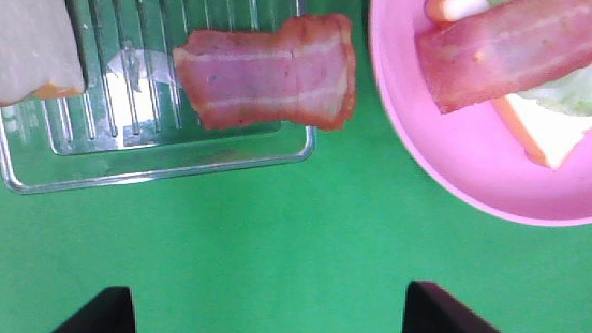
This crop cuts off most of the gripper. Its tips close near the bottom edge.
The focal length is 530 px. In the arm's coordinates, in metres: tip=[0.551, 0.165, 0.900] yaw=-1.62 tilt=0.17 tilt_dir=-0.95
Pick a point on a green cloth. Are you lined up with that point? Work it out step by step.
Green cloth: pixel (267, 275)
Going straight down, the gripper lands at: (219, 164)
Error right in the image ≈ 0.026 m
Error up in the image ≈ -0.063 m
Image right, in the arm's axes = (cos(yaw), sin(yaw)) = (cos(-1.62), sin(-1.62)) = (-0.049, -0.999)
Image up, in the arm's axes = (-sin(yaw), cos(yaw)) = (0.999, -0.049)
Move = error right * image right + error up * image up = 0.026 * (-0.049, -0.999) + (-0.063) * (0.999, -0.049) = (-0.064, -0.023) m
Goal = tip + move = (0.551, 0.165) + (-0.064, -0.023) = (0.487, 0.142) m
Length of the move = sqrt((-0.064)^2 + (-0.023)^2) = 0.068 m
Lined up (within 0.02 m)? 0.068 >= 0.02, so no
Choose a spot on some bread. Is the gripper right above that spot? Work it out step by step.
Bread: pixel (1, 43)
Going straight down, the gripper lands at: (219, 164)
Error right in the image ≈ -0.079 m
Error up in the image ≈ 0.060 m
Image right, in the arm's axes = (cos(yaw), sin(yaw)) = (cos(-1.62), sin(-1.62)) = (-0.049, -0.999)
Image up, in the arm's axes = (-sin(yaw), cos(yaw)) = (0.999, -0.049)
Move = error right * image right + error up * image up = -0.079 * (-0.049, -0.999) + 0.060 * (0.999, -0.049) = (0.064, 0.076) m
Goal = tip + move = (0.551, 0.165) + (0.064, 0.076) = (0.615, 0.241) m
Length of the move = sqrt(0.064^2 + 0.076^2) = 0.099 m
Lined up (within 0.02 m)? 0.099 >= 0.02, so no
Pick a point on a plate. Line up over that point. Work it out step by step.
Plate: pixel (465, 148)
Going straight down, the gripper lands at: (219, 164)
Error right in the image ≈ 0.131 m
Error up in the image ≈ 0.010 m
Image right, in the arm's axes = (cos(yaw), sin(yaw)) = (cos(-1.62), sin(-1.62)) = (-0.049, -0.999)
Image up, in the arm's axes = (-sin(yaw), cos(yaw)) = (0.999, -0.049)
Move = error right * image right + error up * image up = 0.131 * (-0.049, -0.999) + 0.010 * (0.999, -0.049) = (0.004, -0.131) m
Goal = tip + move = (0.551, 0.165) + (0.004, -0.131) = (0.555, 0.034) m
Length of the move = sqrt(0.004^2 + (-0.131)^2) = 0.131 m
Lined up to begin with (within 0.02 m)? 0.131 >= 0.02, so no
